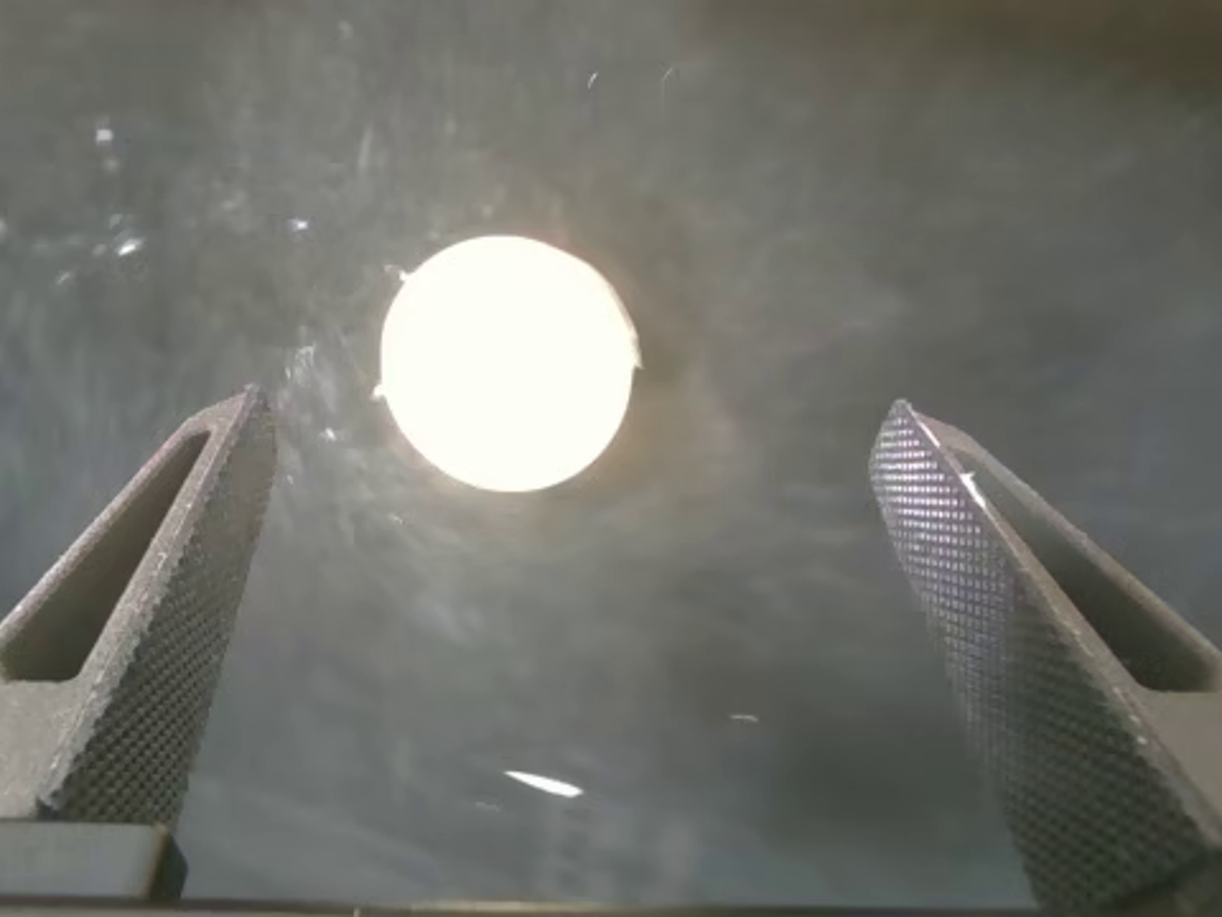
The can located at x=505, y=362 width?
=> 6.9 cm
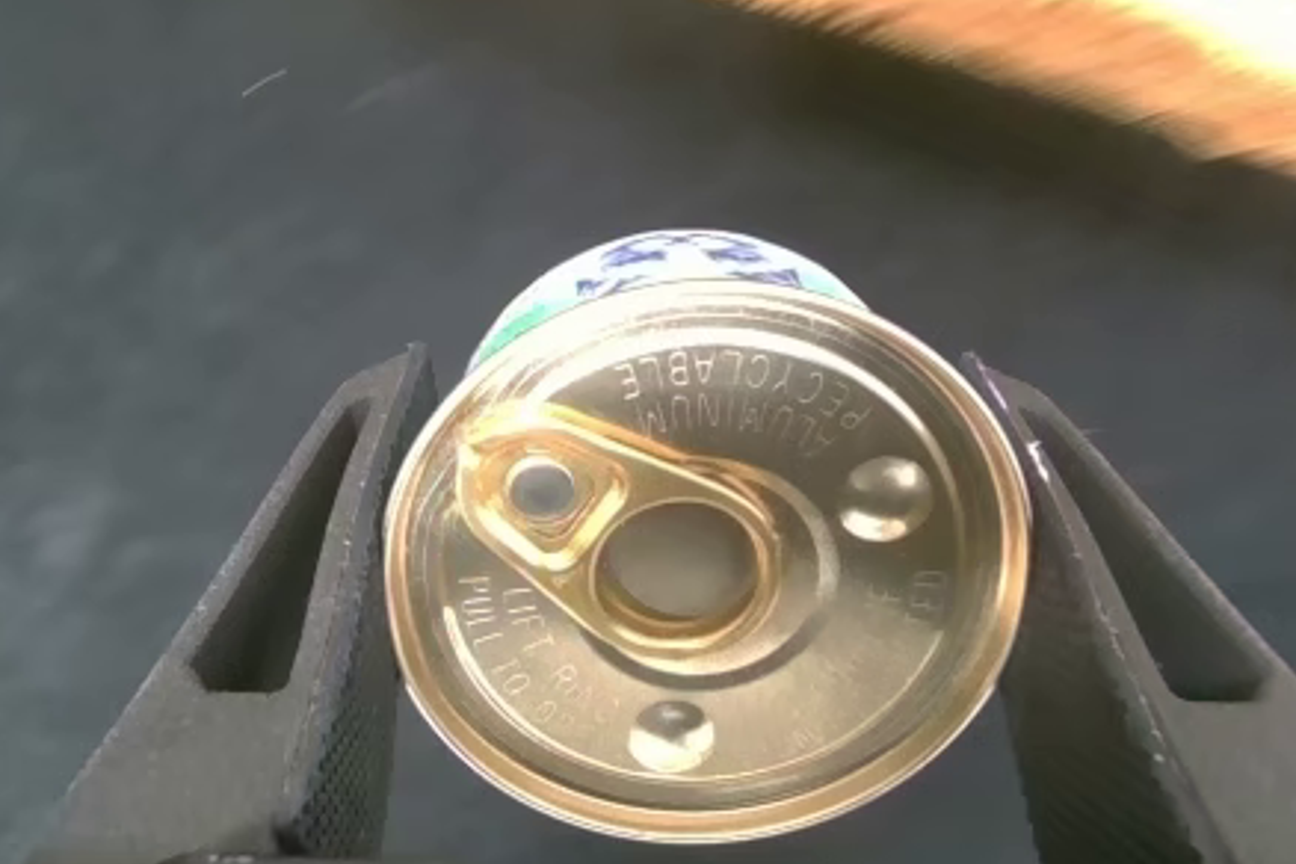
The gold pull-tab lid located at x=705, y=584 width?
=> 6.4 cm
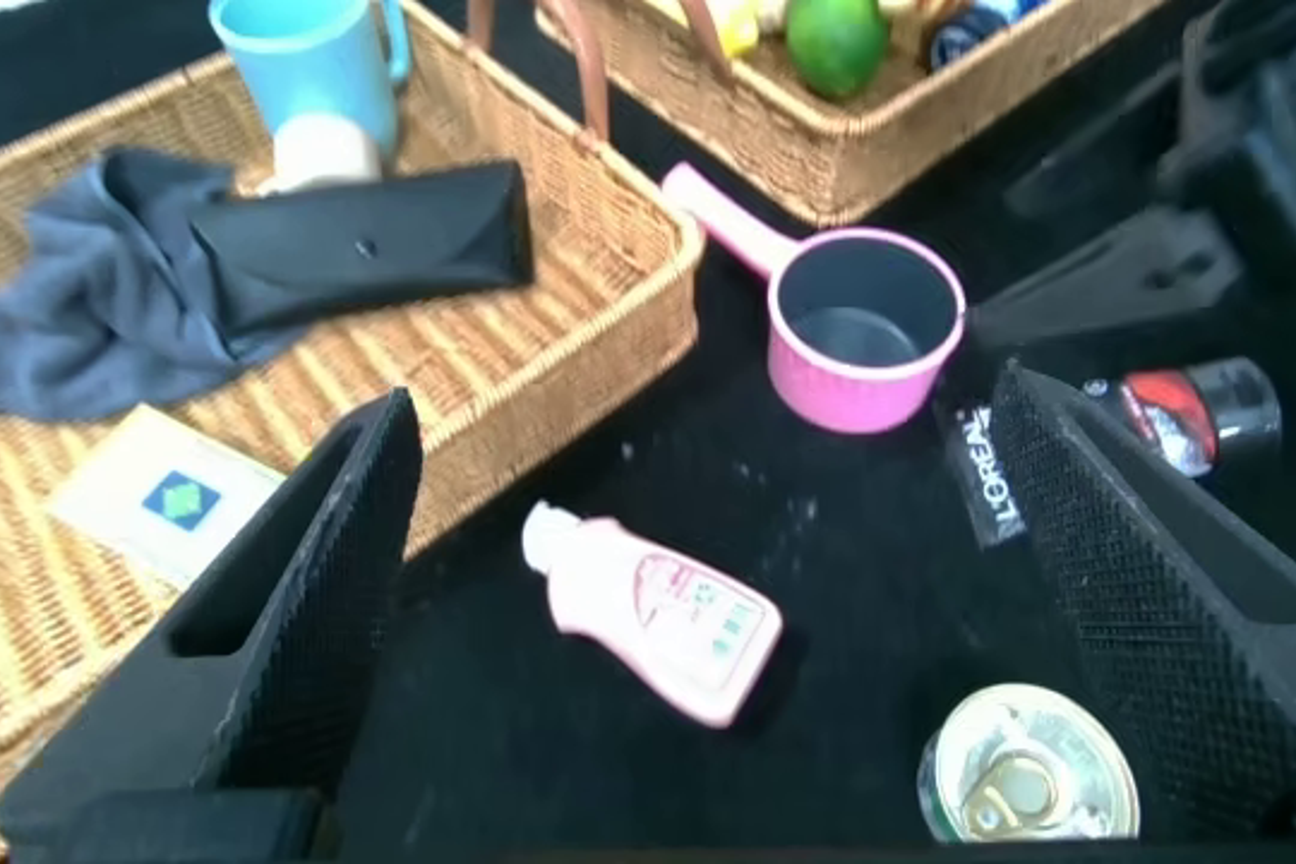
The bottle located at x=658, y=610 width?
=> 4.6 cm
